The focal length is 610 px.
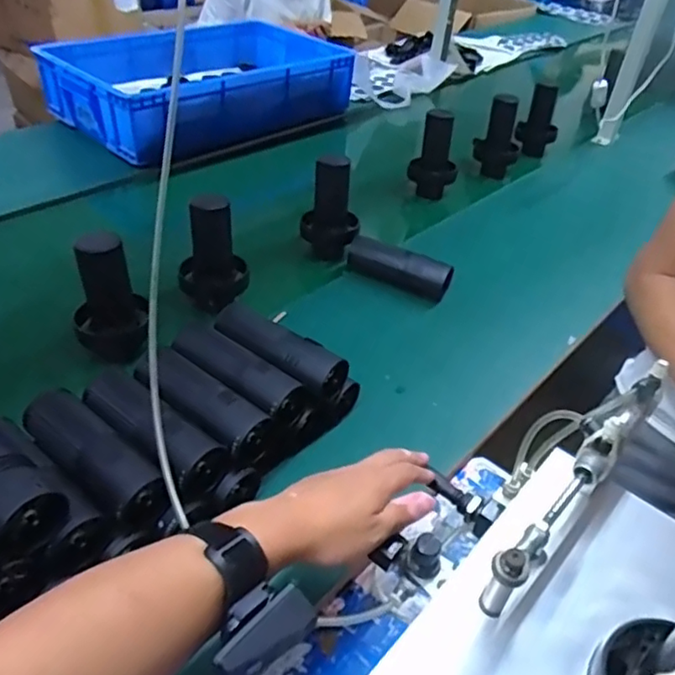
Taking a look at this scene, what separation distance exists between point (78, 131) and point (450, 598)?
131.3 centimetres

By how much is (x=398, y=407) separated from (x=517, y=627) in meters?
0.372

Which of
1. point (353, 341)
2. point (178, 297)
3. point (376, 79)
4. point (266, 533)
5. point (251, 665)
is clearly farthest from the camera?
point (376, 79)

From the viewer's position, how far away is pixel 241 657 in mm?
377

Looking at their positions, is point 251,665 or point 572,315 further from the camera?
point 572,315

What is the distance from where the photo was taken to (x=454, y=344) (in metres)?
0.882

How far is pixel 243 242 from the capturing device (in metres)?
1.016

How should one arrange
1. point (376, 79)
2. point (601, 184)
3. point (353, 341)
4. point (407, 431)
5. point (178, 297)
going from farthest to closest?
point (376, 79)
point (601, 184)
point (178, 297)
point (353, 341)
point (407, 431)

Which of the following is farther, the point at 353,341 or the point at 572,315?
the point at 572,315

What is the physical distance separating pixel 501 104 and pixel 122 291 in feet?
3.058

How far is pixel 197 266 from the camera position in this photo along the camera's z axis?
0.877 m

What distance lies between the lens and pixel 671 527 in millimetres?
483

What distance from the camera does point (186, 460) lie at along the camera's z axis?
55.4 centimetres

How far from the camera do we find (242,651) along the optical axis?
0.378m

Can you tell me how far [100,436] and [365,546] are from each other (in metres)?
0.262

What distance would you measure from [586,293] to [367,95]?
0.947 meters

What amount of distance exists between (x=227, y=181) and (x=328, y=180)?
0.259 m

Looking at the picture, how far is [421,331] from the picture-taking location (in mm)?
894

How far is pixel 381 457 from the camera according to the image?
1.755 feet

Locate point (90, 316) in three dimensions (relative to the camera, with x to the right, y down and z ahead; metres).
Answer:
(-0.319, -0.027, 0.788)

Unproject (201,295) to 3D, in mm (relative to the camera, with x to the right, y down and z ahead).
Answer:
(-201, -61, 899)

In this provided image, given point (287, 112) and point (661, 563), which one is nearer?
point (661, 563)

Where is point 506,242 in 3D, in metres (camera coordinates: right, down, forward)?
(0.302, -0.170, 1.090)
